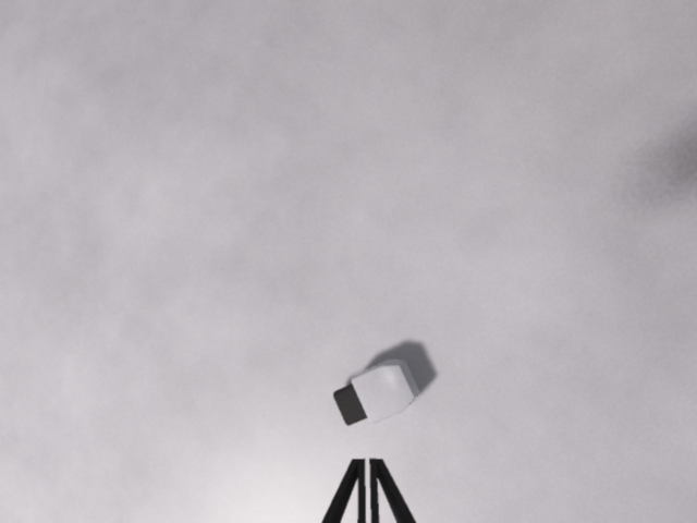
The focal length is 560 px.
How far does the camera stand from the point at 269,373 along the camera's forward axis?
24.1 centimetres

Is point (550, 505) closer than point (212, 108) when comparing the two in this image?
Yes

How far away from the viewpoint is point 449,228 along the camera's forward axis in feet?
0.695

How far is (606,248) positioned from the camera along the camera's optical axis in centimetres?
19.2

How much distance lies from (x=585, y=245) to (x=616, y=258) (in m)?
0.011

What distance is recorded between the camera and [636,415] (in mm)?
190

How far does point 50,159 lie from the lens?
286 millimetres

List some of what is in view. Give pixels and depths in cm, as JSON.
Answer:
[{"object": "plug", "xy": [377, 392], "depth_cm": 21.0}]

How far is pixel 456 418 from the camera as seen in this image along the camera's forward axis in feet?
0.695

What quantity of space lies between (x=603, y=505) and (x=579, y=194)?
0.357 feet

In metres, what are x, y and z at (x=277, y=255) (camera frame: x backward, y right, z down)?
(-0.239, -0.031, -0.003)

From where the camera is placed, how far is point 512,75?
7.98 inches

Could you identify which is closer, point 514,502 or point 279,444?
point 514,502

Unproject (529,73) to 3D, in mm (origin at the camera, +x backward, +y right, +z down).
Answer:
(-201, 65, -68)

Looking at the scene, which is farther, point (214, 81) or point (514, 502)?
point (214, 81)

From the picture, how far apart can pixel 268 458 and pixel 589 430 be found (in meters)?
0.131

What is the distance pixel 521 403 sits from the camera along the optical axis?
0.667ft

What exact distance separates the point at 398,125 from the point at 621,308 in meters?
0.106
